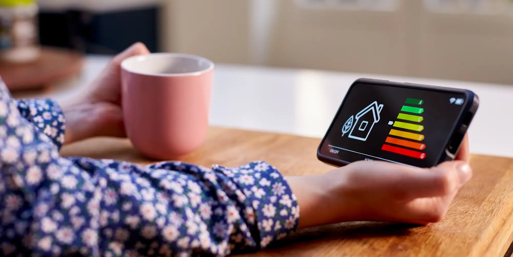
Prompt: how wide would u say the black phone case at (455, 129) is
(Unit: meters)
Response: Close to 0.067 m.

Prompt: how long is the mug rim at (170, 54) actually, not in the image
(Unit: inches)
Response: That's around 3.8 in.

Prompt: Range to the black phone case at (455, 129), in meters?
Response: The depth is 0.643 m.

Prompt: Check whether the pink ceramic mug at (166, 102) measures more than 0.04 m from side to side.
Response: Yes.

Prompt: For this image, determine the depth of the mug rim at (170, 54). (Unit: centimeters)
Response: Estimated at 85.2 cm.

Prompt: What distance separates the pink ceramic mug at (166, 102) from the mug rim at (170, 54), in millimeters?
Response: They're about 94 mm apart.

